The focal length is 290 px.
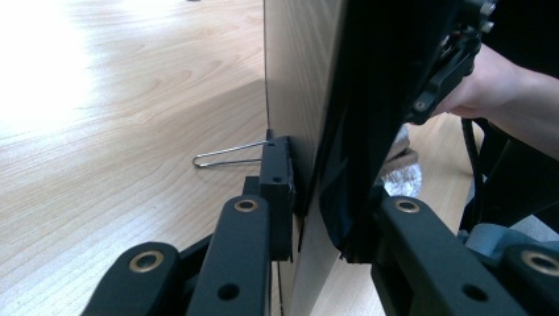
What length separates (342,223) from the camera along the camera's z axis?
7.7 centimetres

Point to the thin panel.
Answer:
(310, 132)

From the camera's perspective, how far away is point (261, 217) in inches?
2.80

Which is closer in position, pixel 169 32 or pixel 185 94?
pixel 185 94

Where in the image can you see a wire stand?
[227, 157]

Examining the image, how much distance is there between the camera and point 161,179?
238mm

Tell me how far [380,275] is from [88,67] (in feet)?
1.085

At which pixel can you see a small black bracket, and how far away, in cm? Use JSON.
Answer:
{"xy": [277, 191], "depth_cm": 8.1}

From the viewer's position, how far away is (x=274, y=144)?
0.371ft

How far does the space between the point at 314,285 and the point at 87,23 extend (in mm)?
387

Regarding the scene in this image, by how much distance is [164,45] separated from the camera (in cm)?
35.2

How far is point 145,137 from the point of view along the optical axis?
0.849 feet

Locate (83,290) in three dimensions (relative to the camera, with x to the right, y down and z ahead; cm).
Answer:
(-12.0, 8.1, 17.4)

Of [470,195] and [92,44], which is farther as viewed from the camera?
[470,195]

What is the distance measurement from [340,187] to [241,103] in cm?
28.0

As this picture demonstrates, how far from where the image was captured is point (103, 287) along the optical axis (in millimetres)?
53

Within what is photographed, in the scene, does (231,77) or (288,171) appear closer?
(288,171)

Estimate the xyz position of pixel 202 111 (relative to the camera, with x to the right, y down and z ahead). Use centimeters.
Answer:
(-8.2, -5.0, 30.2)

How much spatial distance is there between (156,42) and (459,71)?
32.6cm

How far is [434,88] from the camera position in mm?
191
